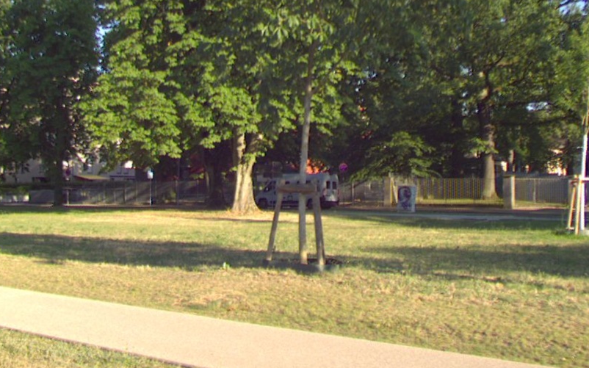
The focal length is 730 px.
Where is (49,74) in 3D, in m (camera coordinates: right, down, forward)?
(-15.79, -6.85, 45.89)

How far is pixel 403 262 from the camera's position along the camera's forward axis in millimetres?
11866

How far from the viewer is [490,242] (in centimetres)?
1681

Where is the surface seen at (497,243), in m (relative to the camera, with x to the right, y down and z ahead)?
(4.32, 1.25, 16.26)

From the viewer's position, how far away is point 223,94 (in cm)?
2647

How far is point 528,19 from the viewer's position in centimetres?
4120

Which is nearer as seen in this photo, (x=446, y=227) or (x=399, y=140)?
(x=446, y=227)

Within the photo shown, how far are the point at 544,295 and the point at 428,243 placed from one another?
27.6 feet

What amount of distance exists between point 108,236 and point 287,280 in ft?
36.7

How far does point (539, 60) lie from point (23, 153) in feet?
103

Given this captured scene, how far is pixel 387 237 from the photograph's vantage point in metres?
18.3

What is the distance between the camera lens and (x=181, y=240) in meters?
17.5

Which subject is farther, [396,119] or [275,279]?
[396,119]

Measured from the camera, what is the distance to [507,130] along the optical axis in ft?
211

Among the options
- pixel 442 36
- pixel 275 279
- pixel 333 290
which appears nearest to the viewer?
pixel 333 290

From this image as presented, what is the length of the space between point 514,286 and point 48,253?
29.5ft

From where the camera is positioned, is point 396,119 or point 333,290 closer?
point 333,290

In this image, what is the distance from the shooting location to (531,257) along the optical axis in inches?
529

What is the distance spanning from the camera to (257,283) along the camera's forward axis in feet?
29.8

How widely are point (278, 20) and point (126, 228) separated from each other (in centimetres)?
1420

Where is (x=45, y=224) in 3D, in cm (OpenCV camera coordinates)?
(-856, 136, 2456)

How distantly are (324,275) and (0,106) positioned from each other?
47.4m

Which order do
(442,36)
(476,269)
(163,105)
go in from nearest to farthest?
(442,36)
(476,269)
(163,105)
